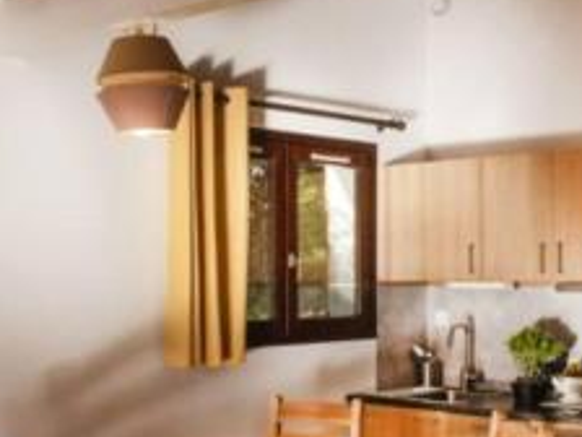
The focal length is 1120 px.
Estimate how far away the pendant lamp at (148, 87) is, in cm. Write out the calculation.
Edge pixels: (143, 29), (143, 133)
Actual size ≈ 31.2 cm
Apparent size = 133 - 29 = 104 px
Depth = focal length * actual size / apparent size = 1120 * 31.2 / 104 = 336.0 cm
